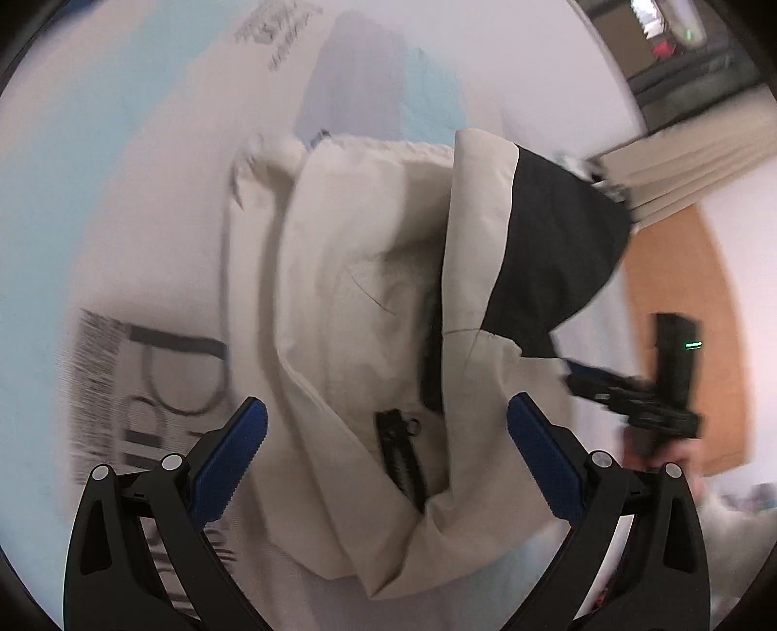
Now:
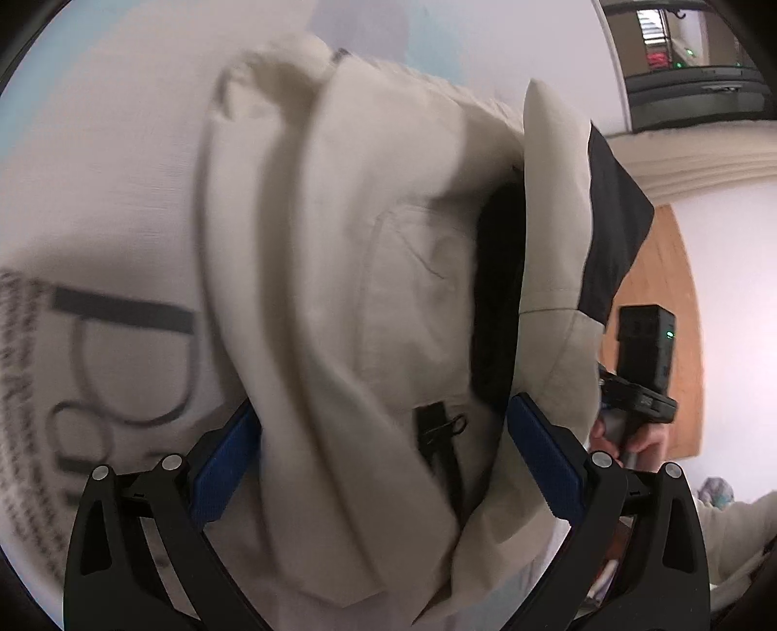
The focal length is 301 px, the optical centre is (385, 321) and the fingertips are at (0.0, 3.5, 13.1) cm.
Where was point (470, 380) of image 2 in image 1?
[418, 392]
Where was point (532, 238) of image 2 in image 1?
[445, 274]
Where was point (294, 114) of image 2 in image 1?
[282, 200]
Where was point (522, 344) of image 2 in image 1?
[444, 361]
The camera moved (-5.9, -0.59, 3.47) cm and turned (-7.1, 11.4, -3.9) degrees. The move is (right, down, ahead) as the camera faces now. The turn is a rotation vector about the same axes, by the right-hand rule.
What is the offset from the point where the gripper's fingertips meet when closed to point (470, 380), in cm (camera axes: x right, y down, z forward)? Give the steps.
Match in image 1: (418, 392)
Lens distortion: small
With the camera's turn undone = (418, 392) rotated by (7.1, -11.4, 3.9) degrees = (354, 353)
Disparity in x = 354 − 470 = -116 px
Pixels from centre = 354 − 385 = -31 px
Depth = (focal length × move right − pixels from centre × move ahead) / disparity = (301 × (-5.9) − (-31) × 3.47) / (-116) = (-1775.9 − (-107.57)) / (-116) = -1668.33 / (-116) = 14.4 cm
Right of the camera ≈ 4.2 cm
Down from the camera ≈ 3.0 cm
Offset = (right, down, depth) − fingertips = (4.2, 3.0, 14.4) − (0.0, 3.5, 13.1) = (4.2, -0.5, 1.3) cm
Between the fingers? maybe
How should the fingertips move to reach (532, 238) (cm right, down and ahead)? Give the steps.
Match in image 1: (445, 274)
Lens distortion: too large to triangulate
Estimated depth ≈ 11.2 cm
Right of the camera ≈ 6.2 cm
Down from the camera ≈ -3.5 cm
Offset = (right, down, depth) − fingertips = (6.2, -3.5, 11.2) − (0.0, 3.5, 13.1) = (6.2, -7.0, -1.9) cm
Between the fingers? no
